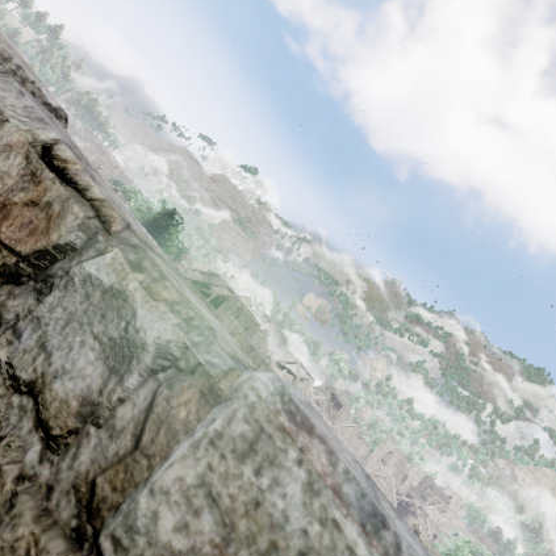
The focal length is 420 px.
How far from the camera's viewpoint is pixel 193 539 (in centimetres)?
77

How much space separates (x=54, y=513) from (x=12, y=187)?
2.54ft

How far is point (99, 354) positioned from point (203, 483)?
0.35m

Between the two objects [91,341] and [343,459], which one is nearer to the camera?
[343,459]

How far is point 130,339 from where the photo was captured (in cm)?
96

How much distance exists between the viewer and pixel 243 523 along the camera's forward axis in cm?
76

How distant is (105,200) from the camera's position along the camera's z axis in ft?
3.81

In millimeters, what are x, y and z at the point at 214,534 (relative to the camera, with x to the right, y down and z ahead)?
(-95, 412, 766)

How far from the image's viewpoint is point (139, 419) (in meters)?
0.89

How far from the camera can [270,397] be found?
0.83m

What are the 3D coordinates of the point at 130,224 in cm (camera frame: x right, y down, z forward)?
(-40, -16, 124)

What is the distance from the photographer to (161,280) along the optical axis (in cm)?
103

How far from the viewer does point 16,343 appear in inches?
39.7

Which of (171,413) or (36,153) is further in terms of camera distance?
(36,153)

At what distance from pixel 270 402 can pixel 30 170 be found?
35.1 inches

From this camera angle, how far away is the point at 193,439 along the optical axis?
83 centimetres

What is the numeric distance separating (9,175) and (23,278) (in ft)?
1.04

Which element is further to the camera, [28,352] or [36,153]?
[36,153]

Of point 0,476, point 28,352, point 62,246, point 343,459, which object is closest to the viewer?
point 343,459

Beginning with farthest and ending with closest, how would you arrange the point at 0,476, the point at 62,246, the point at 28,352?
the point at 62,246 > the point at 28,352 > the point at 0,476

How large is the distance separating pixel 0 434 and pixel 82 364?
7.3 inches

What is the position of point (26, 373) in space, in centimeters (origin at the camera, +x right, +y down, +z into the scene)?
(-51, 19, 98)

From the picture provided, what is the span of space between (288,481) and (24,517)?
1.61 feet
